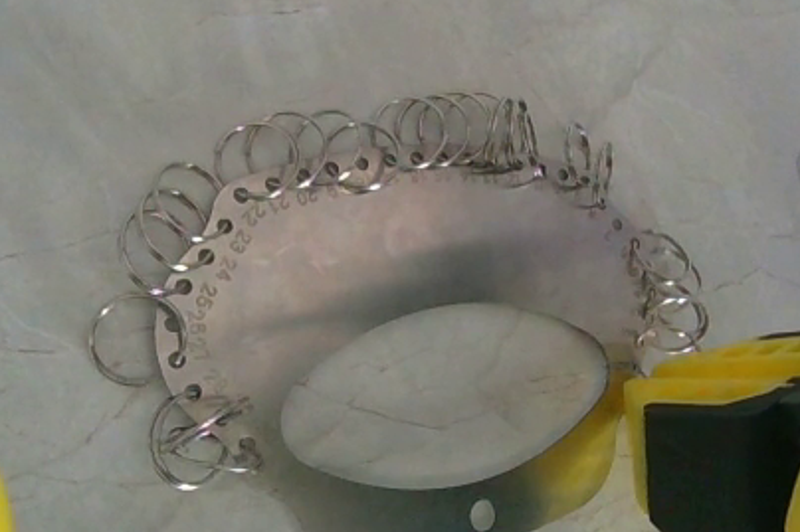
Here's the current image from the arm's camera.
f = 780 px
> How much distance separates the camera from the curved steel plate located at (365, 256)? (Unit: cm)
About 22.6 centimeters.
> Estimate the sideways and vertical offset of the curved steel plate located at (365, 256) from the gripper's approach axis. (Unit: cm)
0.8 centimeters left / 4.0 centimeters down.
